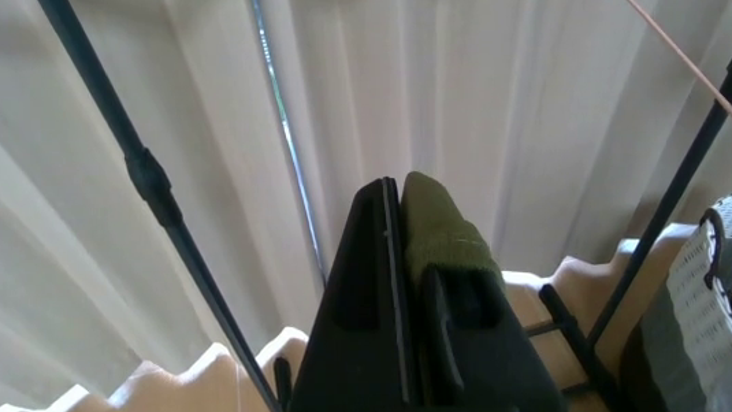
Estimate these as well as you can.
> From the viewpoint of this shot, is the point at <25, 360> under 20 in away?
no
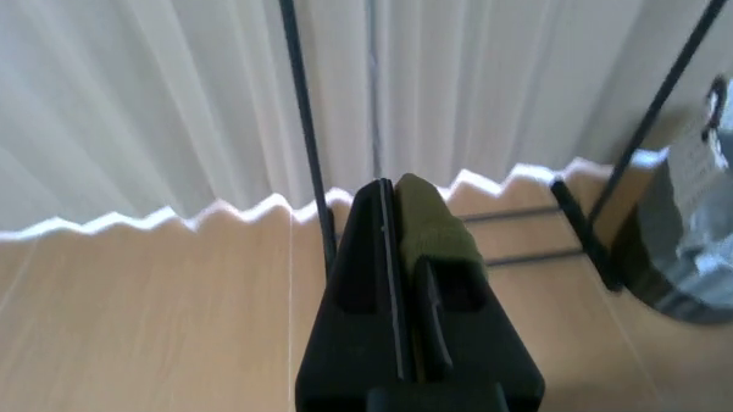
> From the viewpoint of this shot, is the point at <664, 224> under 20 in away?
no
